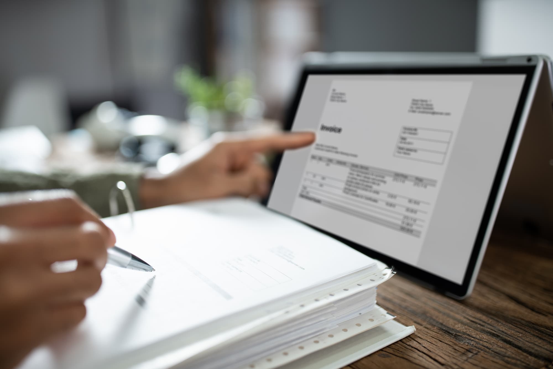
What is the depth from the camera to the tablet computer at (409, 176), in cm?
44.6
